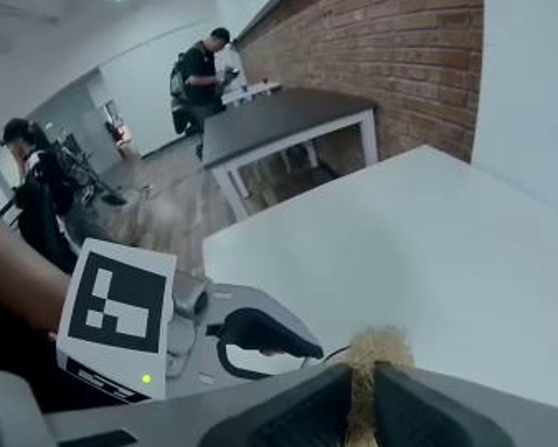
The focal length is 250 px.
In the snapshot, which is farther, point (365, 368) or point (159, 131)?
point (159, 131)

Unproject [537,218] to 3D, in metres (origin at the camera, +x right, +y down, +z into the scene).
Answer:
(0.426, -0.017, 0.273)

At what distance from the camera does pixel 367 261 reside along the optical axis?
14.09 inches

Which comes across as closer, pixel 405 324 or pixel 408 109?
pixel 405 324

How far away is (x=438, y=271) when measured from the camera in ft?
0.961

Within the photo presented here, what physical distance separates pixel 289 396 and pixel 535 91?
0.511m

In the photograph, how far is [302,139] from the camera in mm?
1063

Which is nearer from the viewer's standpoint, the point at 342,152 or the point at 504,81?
the point at 504,81

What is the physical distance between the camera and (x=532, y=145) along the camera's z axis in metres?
0.280

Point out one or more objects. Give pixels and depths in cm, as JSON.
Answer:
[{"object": "yellow sponge", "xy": [367, 360], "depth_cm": 10.2}]

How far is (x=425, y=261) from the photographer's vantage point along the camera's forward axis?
0.314 m

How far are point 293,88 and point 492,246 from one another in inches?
78.88

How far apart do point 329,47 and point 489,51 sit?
3.845 ft

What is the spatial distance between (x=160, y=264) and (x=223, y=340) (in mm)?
75

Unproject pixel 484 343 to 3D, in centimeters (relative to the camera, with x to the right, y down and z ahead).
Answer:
(22.1, 13.8, 19.6)

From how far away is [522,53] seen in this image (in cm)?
23.3

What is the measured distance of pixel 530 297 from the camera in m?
0.200

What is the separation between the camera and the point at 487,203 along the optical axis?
344 millimetres
